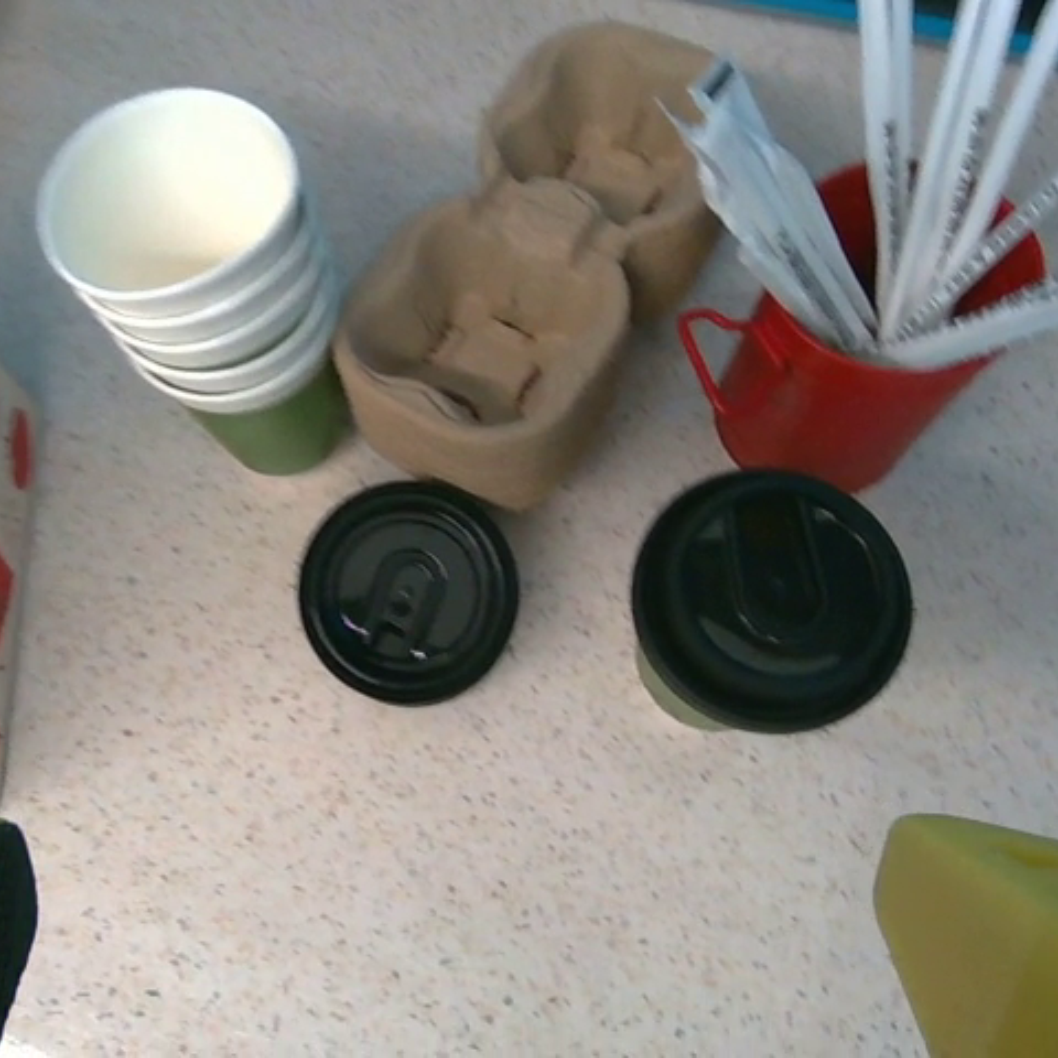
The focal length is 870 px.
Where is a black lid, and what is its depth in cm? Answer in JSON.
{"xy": [411, 589], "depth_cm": 36.1}
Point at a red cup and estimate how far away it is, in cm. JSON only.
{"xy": [807, 408], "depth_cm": 33.8}
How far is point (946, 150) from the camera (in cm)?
31.1
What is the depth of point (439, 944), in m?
0.35
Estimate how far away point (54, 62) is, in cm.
55.6
